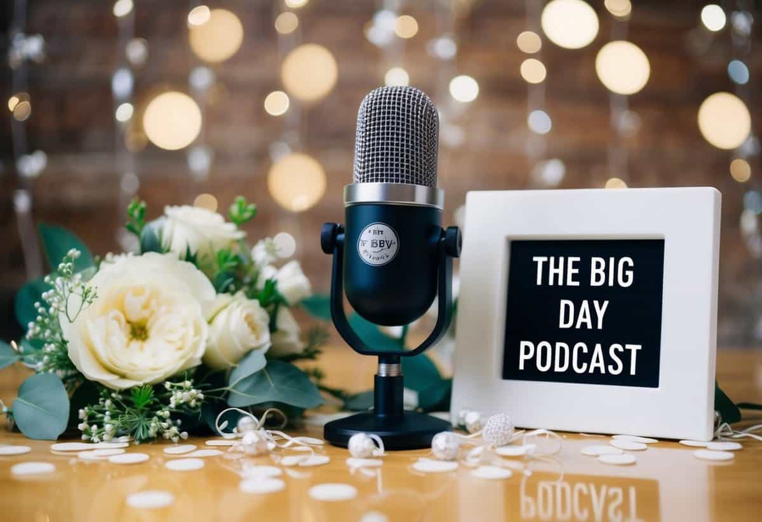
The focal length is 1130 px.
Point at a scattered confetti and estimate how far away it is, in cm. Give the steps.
Pixel: (333, 492)
Endpoints: (309, 492), (357, 492)
Size in pixels = 357 - 309 = 48 px
Real size ≈ 2.9 cm
Depth = focal length × real size / size in pixels = 1130 × 2.9 / 48 = 68.3 cm
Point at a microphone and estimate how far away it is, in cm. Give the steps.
Pixel: (391, 251)
Endpoints: (388, 446), (397, 87)
Size in pixels = √((397 - 388)² + (446 - 87)²) = 359 px
Real size ≈ 26.3 cm
Depth = focal length × real size / size in pixels = 1130 × 26.3 / 359 = 82.8 cm
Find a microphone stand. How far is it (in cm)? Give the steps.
Pixel: (388, 360)
Endpoints: (343, 226), (387, 448)
Size in pixels = √((387 - 343)² + (448 - 226)²) = 226 px
Real size ≈ 16.9 cm
Depth = focal length × real size / size in pixels = 1130 × 16.9 / 226 = 84.5 cm
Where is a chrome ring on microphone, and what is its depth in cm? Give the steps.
Pixel: (393, 194)
Endpoints: (343, 191), (443, 196)
Size in pixels = √((443 - 343)² + (196 - 191)²) = 100 px
Real size ≈ 7.3 cm
Depth = focal length × real size / size in pixels = 1130 × 7.3 / 100 = 82.5 cm
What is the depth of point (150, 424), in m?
0.813
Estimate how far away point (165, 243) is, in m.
0.929
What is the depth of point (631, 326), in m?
0.853
